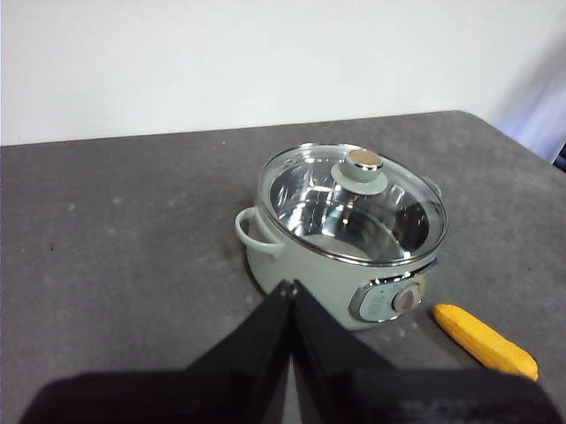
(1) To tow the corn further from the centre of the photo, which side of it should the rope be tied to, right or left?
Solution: Right
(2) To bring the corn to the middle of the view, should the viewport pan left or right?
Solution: Right
